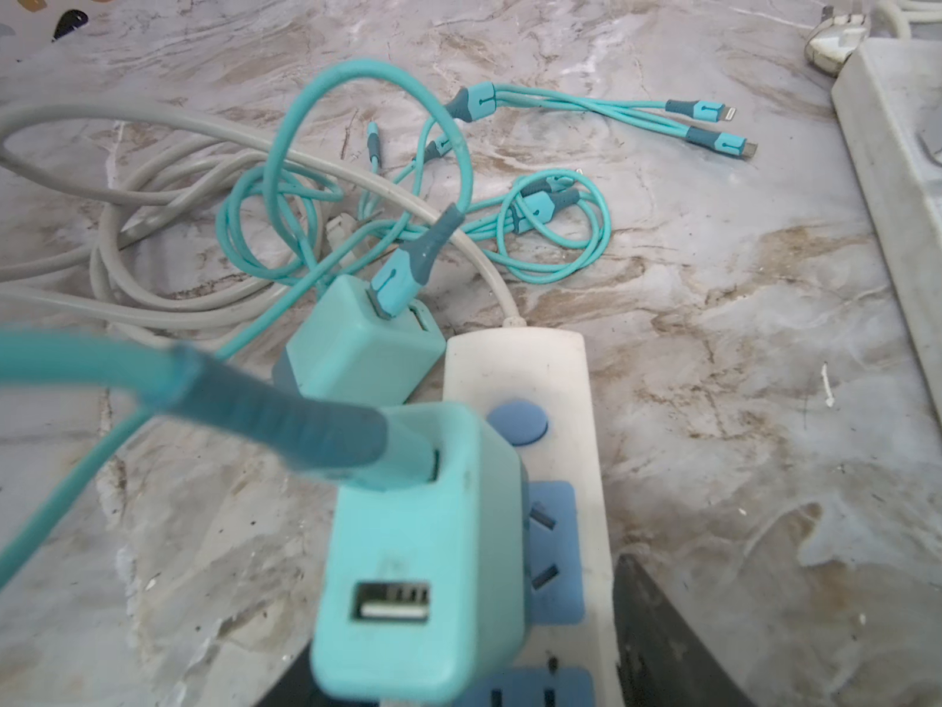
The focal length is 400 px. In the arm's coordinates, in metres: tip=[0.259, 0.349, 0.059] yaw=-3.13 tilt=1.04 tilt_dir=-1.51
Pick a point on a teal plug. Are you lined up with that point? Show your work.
Teal plug: pixel (431, 581)
Where the gripper would land, going straight down: (506, 577)
Gap right in the image: about -0.008 m
Gap up in the image: about -0.005 m
Image right, in the arm's axes = (cos(yaw), sin(yaw)) = (cos(-3.13), sin(-3.13)) = (-1.000, -0.012)
Image up, in the arm's axes = (-sin(yaw), cos(yaw)) = (0.012, -1.000)
Move = gap right * image right + gap up * image up = -0.008 * (-1.000, -0.012) + (-0.005) * (0.012, -1.000) = (0.008, 0.005) m
Target = tip + move = (0.259, 0.349) + (0.008, 0.005) = (0.267, 0.354) m
Length of the move = sqrt(0.008^2 + 0.005^2) = 0.009 m
Lined up (within 0.02 m)? 0.009 < 0.02, so yes
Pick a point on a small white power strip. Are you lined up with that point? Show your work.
Small white power strip: pixel (521, 367)
Where the gripper would land, going straight down: (506, 577)
Gap right in the image: about 0.004 m
Gap up in the image: about 0.061 m
Image right, in the arm's axes = (cos(yaw), sin(yaw)) = (cos(-3.13), sin(-3.13)) = (-1.000, -0.012)
Image up, in the arm's axes = (-sin(yaw), cos(yaw)) = (0.012, -1.000)
Move = gap right * image right + gap up * image up = 0.004 * (-1.000, -0.012) + 0.061 * (0.012, -1.000) = (-0.003, -0.061) m
Target = tip + move = (0.259, 0.349) + (-0.003, -0.061) = (0.256, 0.288) m
Length of the move = sqrt((-0.003)^2 + (-0.061)^2) = 0.061 m
Lined up (within 0.02 m)? 0.061 >= 0.02, so no
